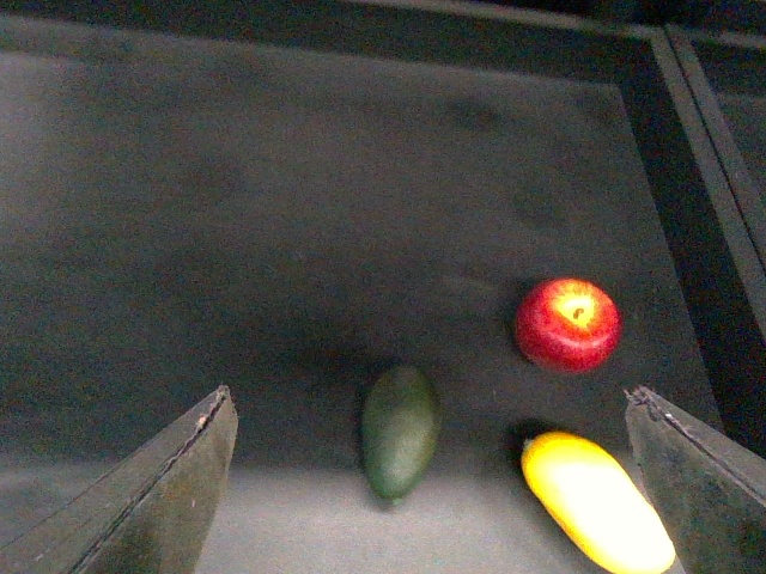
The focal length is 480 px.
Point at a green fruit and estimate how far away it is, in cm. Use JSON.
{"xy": [401, 432], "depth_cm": 32.4}
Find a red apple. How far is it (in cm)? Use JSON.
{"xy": [569, 324], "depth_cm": 36.1}
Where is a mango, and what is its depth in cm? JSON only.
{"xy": [597, 504], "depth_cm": 31.6}
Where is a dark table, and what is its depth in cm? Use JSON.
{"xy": [241, 193], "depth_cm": 46.6}
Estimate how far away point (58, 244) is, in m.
0.42
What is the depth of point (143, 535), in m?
0.07
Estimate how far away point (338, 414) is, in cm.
37.6
